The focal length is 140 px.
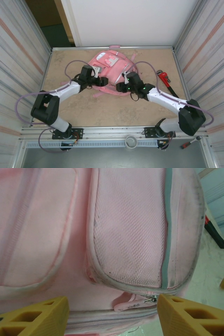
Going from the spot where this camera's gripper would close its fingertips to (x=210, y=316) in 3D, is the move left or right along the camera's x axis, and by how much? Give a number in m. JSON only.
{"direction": "right", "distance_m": 0.047}

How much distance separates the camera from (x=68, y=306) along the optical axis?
0.095 m

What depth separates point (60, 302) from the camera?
0.270 feet

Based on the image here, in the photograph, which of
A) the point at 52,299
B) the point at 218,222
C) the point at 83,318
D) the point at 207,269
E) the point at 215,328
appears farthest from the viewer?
the point at 218,222

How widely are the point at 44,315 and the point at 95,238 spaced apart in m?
0.062

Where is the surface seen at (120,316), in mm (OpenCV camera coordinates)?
(10, 66, 136)

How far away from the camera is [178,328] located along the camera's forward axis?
0.067m

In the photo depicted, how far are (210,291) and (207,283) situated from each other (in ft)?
0.077

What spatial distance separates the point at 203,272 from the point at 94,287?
37.4 centimetres

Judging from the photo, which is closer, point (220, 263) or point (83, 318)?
point (83, 318)

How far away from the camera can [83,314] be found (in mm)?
120

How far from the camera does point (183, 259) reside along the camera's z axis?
0.166 m

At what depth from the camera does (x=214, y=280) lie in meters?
0.399

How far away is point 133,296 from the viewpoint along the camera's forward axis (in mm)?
140

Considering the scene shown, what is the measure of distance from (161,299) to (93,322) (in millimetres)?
68

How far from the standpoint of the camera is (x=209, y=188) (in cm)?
55.7

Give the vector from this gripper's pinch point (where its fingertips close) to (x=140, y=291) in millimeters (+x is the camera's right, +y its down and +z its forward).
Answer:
(26, 2, 31)

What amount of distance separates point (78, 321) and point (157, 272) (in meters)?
0.089

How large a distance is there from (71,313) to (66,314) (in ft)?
0.093

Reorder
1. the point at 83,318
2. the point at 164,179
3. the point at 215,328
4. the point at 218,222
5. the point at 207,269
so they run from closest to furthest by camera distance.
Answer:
the point at 215,328
the point at 83,318
the point at 164,179
the point at 207,269
the point at 218,222

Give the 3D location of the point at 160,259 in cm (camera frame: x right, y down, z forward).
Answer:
(5.3, 0.9, 14.5)

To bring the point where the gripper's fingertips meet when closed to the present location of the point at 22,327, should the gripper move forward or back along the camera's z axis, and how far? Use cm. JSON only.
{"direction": "back", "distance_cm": 3.5}

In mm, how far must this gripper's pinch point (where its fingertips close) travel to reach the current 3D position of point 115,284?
20

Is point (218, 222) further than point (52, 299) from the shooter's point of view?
Yes

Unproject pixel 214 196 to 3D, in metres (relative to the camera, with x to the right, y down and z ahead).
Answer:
(0.426, -0.225, 0.556)

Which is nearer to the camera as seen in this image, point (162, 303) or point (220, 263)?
point (162, 303)

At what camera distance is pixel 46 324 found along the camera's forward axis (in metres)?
0.066
